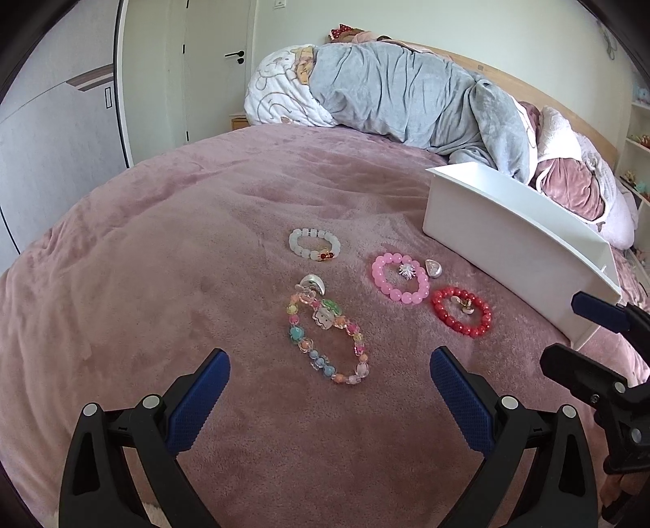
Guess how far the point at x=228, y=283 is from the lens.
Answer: The point at x=228, y=283 sits about 235 mm away.
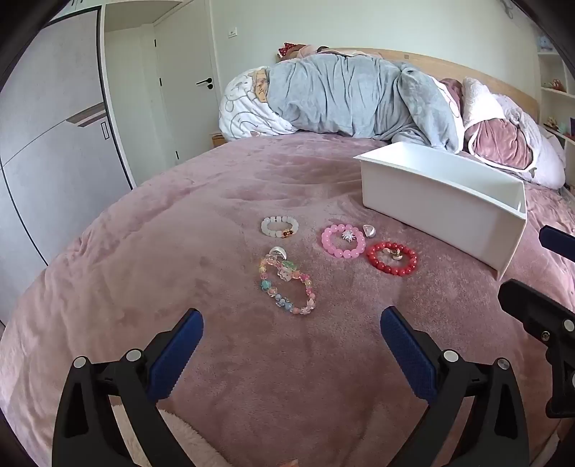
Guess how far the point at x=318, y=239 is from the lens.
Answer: The point at x=318, y=239 sits about 335 mm away.
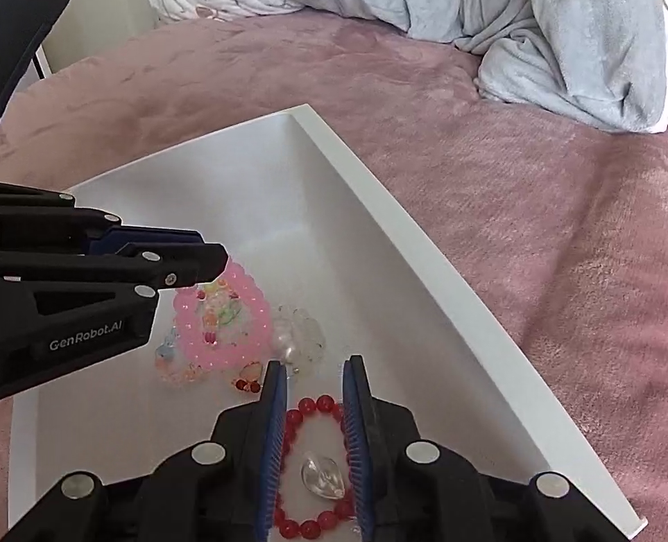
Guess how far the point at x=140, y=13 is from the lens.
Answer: The point at x=140, y=13 sits about 2064 mm away.
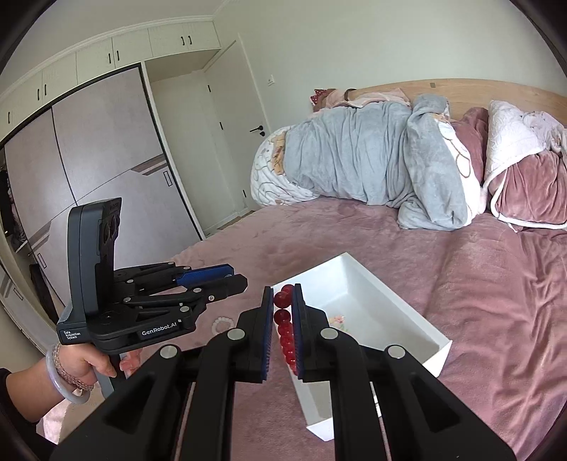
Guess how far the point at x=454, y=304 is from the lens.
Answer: The point at x=454, y=304 sits about 297 mm away.
